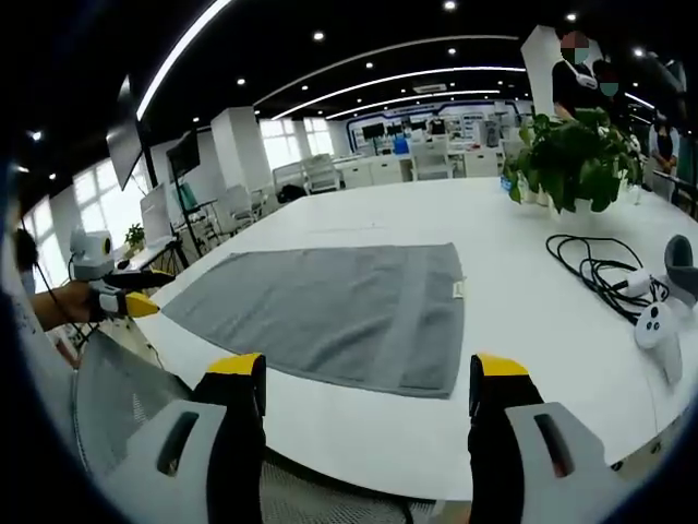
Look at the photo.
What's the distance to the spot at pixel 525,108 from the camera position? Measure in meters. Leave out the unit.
4.297

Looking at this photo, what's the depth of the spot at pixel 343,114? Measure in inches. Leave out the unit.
233.4

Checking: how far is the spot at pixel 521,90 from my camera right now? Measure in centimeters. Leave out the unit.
396.9

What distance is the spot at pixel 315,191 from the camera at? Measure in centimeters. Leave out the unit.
307.5

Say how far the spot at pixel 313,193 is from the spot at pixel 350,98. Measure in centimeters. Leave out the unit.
443.2

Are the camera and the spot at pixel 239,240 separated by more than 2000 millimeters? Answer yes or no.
no

